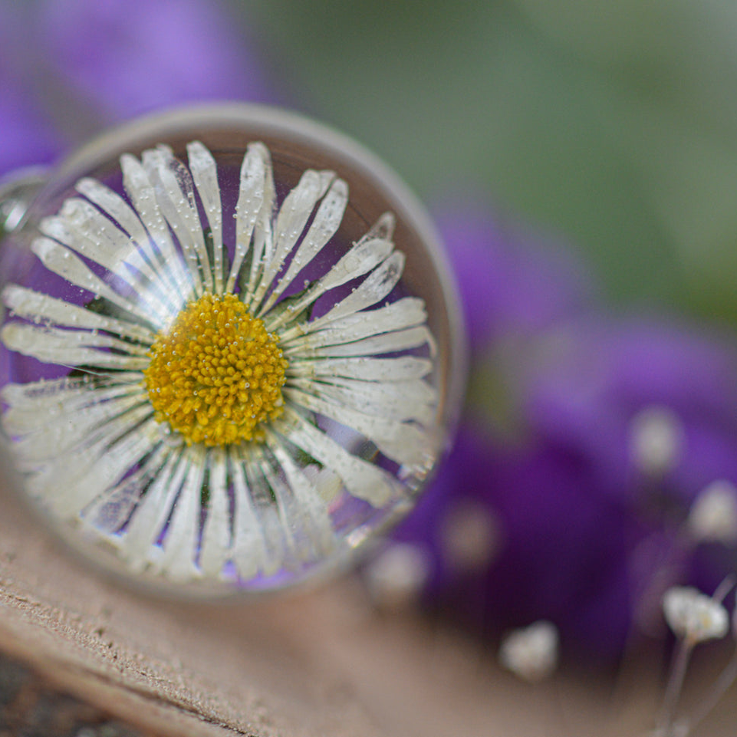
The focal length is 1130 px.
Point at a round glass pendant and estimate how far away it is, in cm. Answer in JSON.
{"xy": [218, 350], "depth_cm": 5.4}
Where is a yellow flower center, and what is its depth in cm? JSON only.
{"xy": [215, 373], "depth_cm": 5.4}
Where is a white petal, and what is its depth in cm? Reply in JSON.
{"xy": [68, 314], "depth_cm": 5.6}
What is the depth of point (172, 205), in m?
0.06
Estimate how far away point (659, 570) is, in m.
0.08
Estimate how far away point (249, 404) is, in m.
0.05
